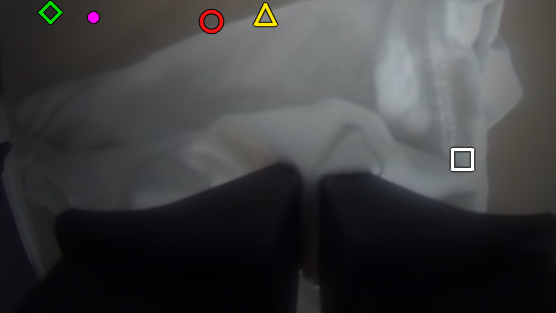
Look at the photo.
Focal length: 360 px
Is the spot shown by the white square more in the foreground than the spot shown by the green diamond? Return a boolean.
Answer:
true
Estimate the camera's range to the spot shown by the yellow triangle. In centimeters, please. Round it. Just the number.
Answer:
16
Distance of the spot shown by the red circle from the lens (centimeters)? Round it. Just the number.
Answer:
19
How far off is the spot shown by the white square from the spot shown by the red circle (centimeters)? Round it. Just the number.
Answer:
15
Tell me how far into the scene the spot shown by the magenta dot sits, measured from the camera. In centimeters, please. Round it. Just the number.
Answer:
27
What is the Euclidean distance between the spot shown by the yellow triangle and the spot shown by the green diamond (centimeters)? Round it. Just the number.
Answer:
33
